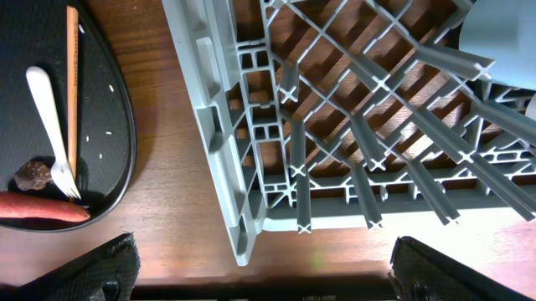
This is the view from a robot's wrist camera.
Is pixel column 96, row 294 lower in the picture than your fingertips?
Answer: Yes
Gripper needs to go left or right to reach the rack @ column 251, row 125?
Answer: Left
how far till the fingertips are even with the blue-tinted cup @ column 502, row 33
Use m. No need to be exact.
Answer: 0.11 metres
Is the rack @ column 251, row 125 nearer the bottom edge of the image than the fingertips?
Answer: No
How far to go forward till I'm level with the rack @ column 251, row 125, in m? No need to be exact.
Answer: 0.17 metres
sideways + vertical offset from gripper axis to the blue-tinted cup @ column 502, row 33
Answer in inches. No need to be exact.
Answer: 6 inches right and 3 inches up
